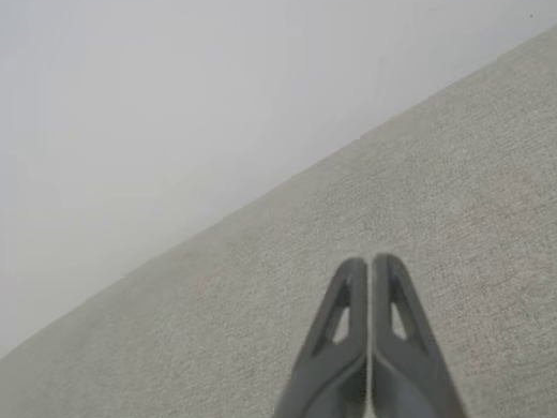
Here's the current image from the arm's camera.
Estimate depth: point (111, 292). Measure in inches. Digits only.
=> 21.8
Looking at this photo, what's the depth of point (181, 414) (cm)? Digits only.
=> 31.3
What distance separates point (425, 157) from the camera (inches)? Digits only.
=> 12.9
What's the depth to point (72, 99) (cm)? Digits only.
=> 50.4
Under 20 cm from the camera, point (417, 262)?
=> No.
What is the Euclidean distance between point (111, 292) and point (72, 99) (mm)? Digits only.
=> 189
